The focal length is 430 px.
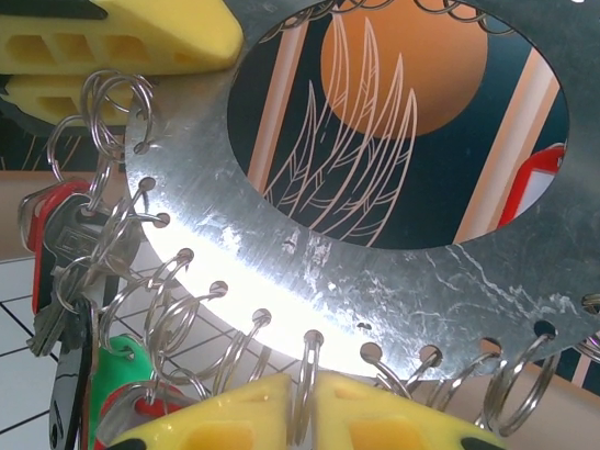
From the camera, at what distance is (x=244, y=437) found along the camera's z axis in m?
0.07

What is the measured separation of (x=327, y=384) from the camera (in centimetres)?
8.1

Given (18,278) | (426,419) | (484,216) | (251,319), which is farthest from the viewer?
(18,278)

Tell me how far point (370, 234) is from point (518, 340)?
0.54 m

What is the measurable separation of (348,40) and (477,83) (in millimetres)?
192

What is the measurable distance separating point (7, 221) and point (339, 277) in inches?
29.21

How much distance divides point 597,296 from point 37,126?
155 millimetres

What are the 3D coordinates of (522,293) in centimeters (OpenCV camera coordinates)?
(4.4, 1.4, 8.6)

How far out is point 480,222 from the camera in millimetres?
539

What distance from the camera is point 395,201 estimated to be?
1.955 ft

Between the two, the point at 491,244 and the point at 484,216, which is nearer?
the point at 491,244

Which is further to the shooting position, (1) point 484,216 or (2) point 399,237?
(2) point 399,237

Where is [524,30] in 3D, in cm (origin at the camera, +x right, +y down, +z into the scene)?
(6.7, -5.8, 13.0)

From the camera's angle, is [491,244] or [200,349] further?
[200,349]

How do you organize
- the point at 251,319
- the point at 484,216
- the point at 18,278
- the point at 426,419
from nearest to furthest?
the point at 426,419 < the point at 251,319 < the point at 484,216 < the point at 18,278

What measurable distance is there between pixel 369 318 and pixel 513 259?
0.03 meters

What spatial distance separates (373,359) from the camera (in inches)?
3.32

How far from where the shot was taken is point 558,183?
0.315 ft

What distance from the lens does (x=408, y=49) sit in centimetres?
56.9

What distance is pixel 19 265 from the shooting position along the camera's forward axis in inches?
24.30

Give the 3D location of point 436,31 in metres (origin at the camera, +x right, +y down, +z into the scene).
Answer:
(0.171, -0.243, 0.549)

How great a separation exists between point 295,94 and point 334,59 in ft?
0.26

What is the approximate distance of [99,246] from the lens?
0.11m
